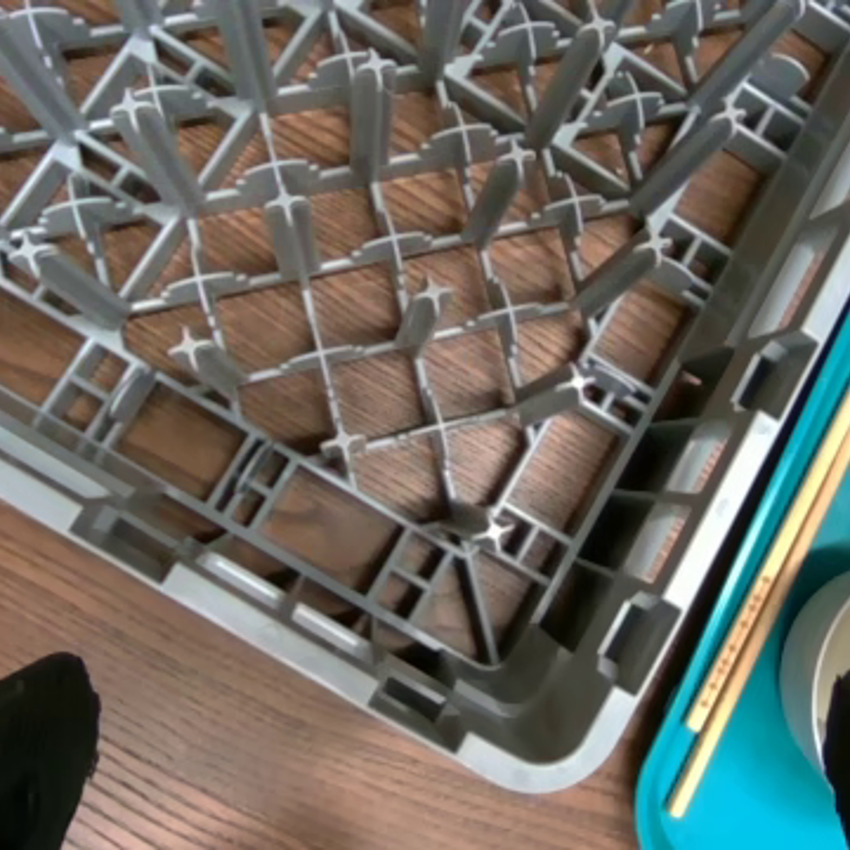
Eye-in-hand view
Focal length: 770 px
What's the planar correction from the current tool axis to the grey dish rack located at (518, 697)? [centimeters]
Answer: It's 1.9cm to the right and 13.3cm down.
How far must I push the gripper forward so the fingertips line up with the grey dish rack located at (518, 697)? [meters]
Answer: Approximately 0.131m.
